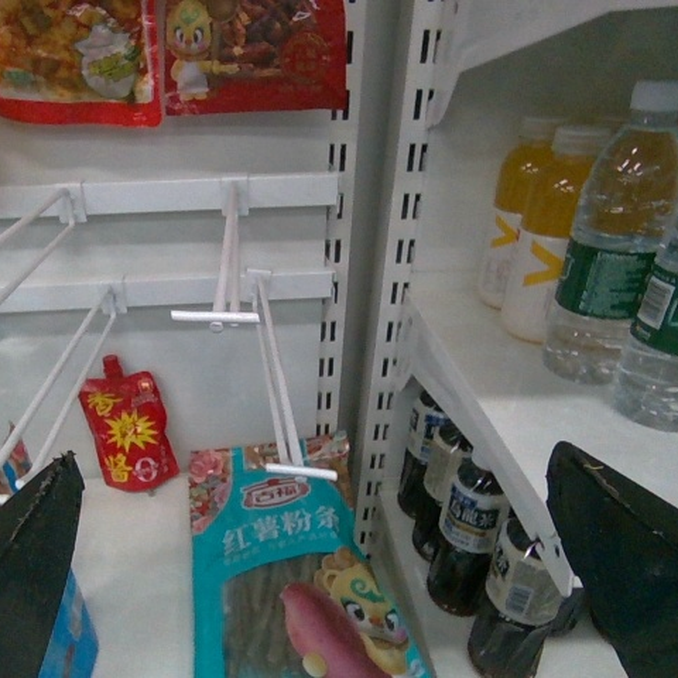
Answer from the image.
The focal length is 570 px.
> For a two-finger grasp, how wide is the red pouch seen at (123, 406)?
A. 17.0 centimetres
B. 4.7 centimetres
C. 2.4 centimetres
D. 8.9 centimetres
D. 8.9 centimetres
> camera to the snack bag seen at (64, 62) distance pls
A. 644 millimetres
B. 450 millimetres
B. 450 millimetres
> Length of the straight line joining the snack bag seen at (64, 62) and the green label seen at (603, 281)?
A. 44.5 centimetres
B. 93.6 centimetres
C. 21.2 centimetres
A. 44.5 centimetres
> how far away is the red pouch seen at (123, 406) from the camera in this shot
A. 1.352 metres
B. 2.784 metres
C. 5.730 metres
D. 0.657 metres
D. 0.657 metres
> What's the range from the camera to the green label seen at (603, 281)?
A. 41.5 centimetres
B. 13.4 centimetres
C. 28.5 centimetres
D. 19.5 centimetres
A. 41.5 centimetres
